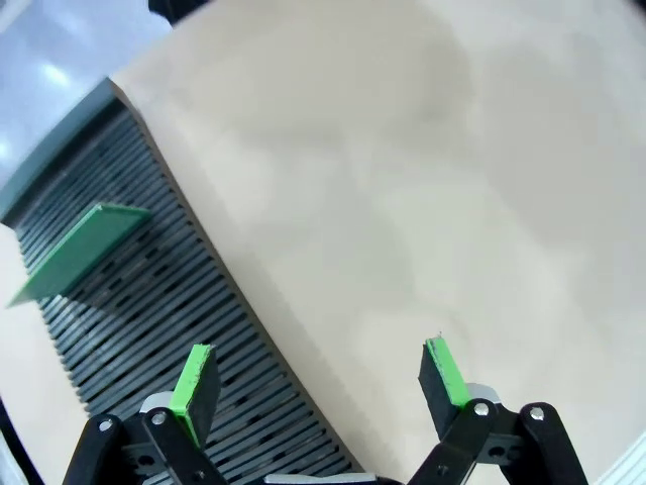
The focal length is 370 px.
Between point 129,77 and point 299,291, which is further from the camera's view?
point 129,77

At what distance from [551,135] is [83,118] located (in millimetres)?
401

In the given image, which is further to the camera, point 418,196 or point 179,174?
point 179,174

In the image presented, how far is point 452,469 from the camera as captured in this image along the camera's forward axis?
7.3cm

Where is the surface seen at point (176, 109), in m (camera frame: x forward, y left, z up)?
(0.296, 0.132, 0.124)

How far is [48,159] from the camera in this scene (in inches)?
10.18

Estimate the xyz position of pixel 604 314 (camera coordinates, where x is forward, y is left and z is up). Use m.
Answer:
(0.235, -0.232, -0.055)

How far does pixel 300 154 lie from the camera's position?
277 millimetres

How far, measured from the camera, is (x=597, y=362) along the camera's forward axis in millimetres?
230

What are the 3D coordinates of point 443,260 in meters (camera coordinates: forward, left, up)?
(0.256, -0.088, -0.009)

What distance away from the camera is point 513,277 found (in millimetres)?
249

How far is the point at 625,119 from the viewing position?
25.1 centimetres

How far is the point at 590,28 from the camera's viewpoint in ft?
0.868

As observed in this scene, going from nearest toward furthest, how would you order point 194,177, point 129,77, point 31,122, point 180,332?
1. point 180,332
2. point 194,177
3. point 129,77
4. point 31,122

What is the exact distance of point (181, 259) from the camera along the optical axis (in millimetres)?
253

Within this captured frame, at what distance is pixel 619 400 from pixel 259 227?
343 mm

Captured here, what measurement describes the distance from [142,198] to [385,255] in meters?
0.191

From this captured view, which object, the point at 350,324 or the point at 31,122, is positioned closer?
the point at 350,324

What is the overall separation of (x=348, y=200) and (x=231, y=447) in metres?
0.201

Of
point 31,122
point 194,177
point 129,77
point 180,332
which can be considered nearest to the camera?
point 180,332

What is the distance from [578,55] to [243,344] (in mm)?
403

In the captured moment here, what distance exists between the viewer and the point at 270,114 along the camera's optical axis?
285 mm

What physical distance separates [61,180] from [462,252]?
35.4 cm
